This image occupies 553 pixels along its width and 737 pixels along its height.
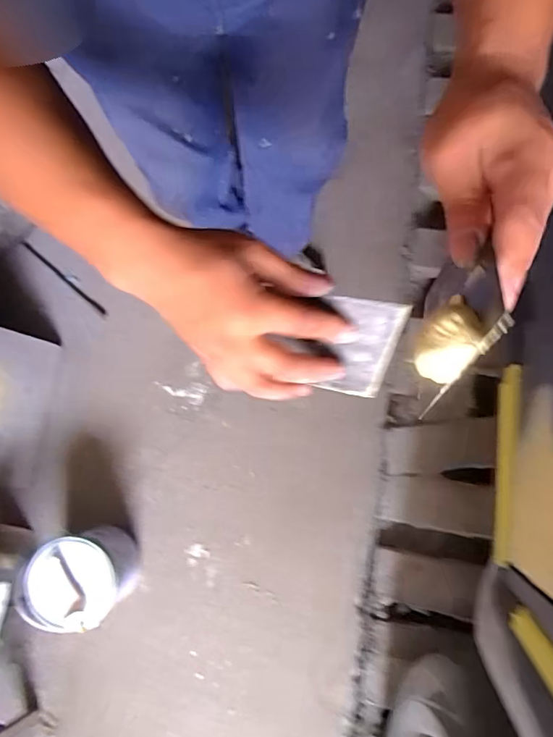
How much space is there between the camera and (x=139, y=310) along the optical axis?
1.067m

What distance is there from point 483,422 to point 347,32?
802 millimetres

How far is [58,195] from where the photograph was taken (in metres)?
0.290

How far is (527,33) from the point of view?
0.836 feet

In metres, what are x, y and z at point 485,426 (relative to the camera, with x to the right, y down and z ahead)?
(0.462, 0.127, 1.041)

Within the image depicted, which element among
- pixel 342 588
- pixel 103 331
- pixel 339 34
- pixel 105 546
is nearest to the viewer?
pixel 339 34

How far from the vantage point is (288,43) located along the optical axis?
0.544 meters

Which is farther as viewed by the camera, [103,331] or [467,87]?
[103,331]

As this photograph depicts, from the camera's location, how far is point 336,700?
90.1cm

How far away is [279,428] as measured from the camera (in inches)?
40.79

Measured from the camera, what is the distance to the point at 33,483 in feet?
3.252

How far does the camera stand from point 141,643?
3.101ft

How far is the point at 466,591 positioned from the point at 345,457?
359 mm

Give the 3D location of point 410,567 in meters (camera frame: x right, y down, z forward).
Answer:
(0.285, 0.422, 1.001)

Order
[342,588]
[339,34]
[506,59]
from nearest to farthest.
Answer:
[506,59] → [339,34] → [342,588]

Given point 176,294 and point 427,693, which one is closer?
point 176,294

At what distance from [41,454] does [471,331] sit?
3.365ft

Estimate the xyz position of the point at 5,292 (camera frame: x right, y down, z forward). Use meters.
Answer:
(-0.640, -0.180, 1.112)

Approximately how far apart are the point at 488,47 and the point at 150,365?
90.3 centimetres

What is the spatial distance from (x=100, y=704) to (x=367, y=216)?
1.212m

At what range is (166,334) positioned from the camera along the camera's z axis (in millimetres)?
1061

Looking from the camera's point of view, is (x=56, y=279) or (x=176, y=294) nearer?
(x=176, y=294)

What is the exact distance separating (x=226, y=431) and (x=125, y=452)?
8.72 inches
